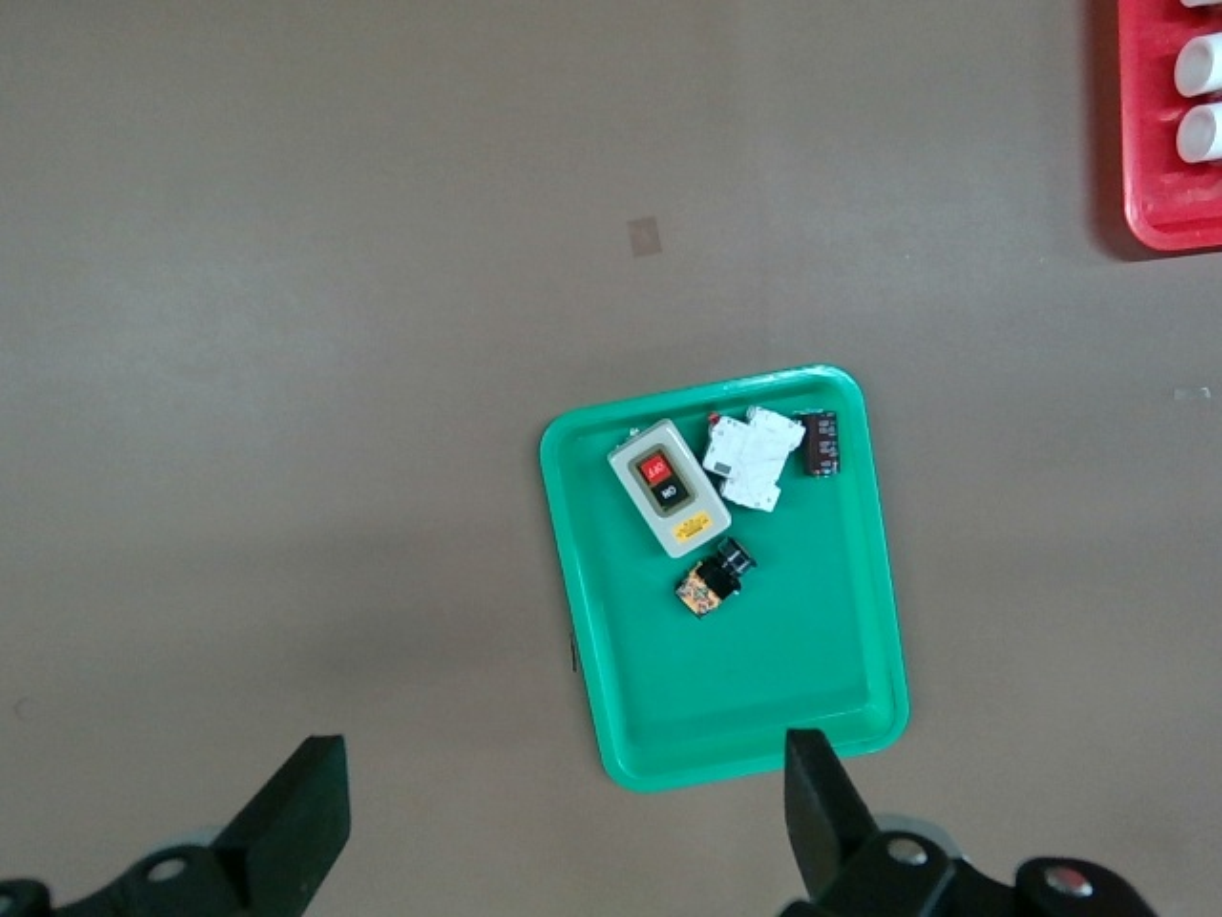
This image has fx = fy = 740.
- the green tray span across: 26.5 cm
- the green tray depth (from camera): 64.7 cm
